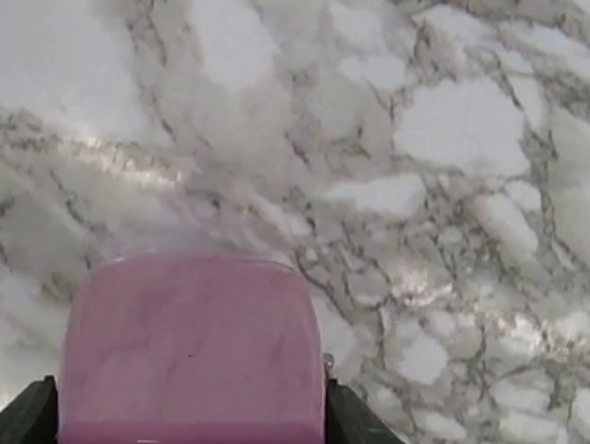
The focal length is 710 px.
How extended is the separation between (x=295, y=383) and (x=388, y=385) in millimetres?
192

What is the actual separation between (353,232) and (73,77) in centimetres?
13.0

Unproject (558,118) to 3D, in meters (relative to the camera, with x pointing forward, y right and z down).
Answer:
(0.313, 0.109, -0.042)

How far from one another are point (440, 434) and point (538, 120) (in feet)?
0.46

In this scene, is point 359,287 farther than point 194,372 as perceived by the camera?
Yes

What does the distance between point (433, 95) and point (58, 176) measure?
6.16 inches

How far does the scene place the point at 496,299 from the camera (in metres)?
0.31

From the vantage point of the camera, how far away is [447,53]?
306 millimetres

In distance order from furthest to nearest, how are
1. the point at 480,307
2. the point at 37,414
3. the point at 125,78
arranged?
1. the point at 480,307
2. the point at 125,78
3. the point at 37,414

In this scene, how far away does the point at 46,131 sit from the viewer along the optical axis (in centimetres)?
28.3

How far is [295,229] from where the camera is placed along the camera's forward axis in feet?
0.98

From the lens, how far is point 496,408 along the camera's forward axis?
12.30 inches

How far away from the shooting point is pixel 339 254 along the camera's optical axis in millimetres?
301

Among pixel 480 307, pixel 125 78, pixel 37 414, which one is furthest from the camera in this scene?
pixel 480 307

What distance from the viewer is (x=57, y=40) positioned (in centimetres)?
28.3

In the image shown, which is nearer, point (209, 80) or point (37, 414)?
point (37, 414)

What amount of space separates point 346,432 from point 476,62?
0.23 metres

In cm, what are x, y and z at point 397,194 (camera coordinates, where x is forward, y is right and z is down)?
(30.4, 4.2, -1.0)

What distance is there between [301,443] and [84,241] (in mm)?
193

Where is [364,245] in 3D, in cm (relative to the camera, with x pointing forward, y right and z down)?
(30.3, 2.9, 1.0)

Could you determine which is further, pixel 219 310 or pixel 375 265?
pixel 375 265

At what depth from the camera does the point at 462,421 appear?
31.0 cm

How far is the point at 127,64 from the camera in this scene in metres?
0.29
